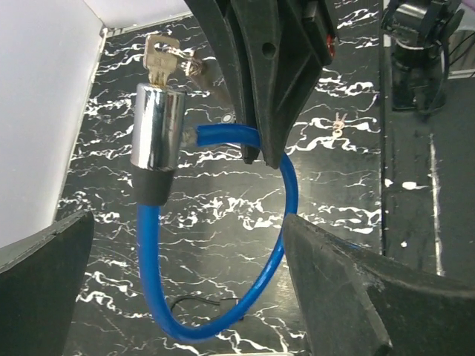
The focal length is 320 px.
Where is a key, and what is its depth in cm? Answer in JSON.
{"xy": [160, 61], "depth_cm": 15.1}
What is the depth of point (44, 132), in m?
0.80
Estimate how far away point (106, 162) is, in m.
0.78
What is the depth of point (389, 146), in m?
0.52
